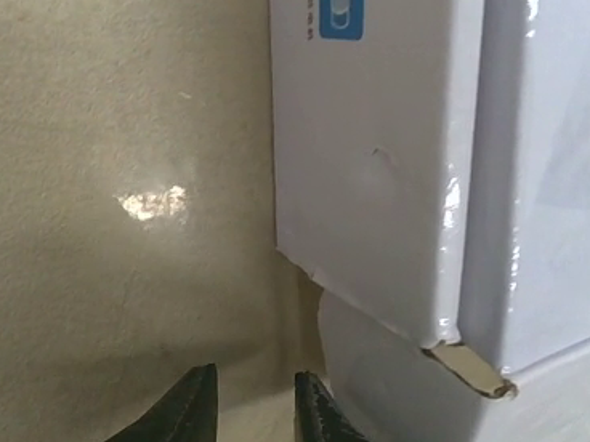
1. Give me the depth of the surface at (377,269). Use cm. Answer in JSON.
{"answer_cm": 11.6}
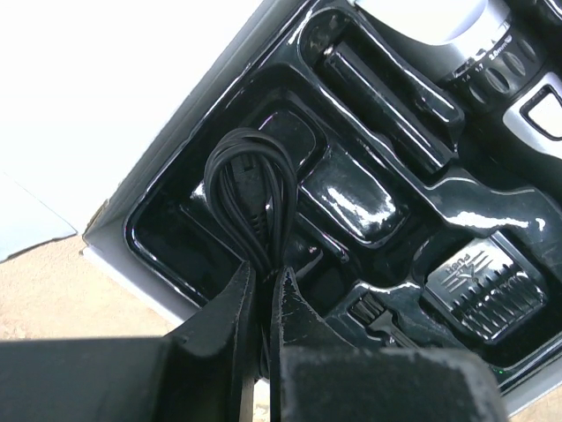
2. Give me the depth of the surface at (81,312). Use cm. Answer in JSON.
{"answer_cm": 23.0}
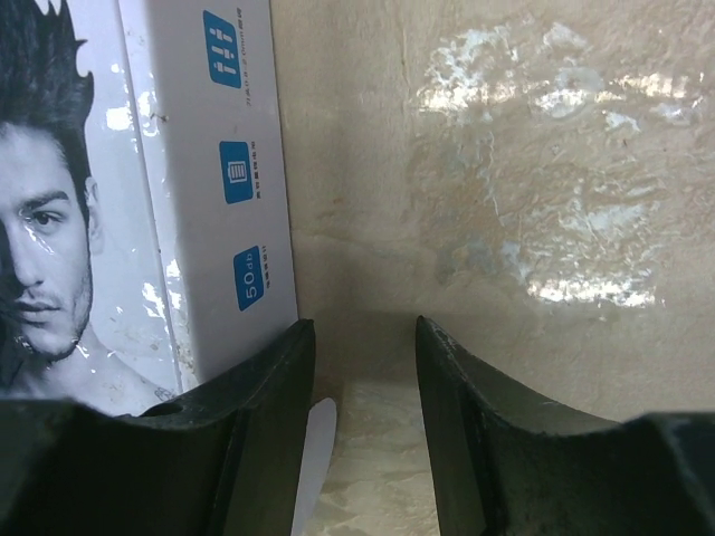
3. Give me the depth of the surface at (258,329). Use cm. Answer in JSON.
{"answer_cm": 13.3}
